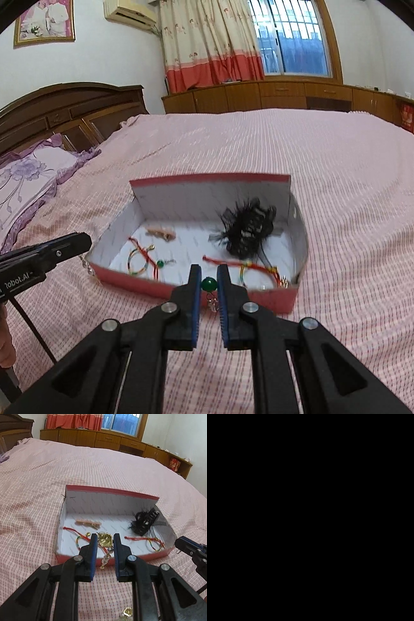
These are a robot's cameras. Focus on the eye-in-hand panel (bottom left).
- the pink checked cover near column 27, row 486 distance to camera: 33.2 centimeters
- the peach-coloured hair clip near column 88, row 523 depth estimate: 27.4 centimeters
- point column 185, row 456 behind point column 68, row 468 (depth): 109.0 centimeters
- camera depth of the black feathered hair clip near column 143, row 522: 27.6 centimeters
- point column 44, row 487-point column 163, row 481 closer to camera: Point column 44, row 487
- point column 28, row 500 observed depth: 27.6 centimeters
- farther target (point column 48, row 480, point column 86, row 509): Point column 48, row 480
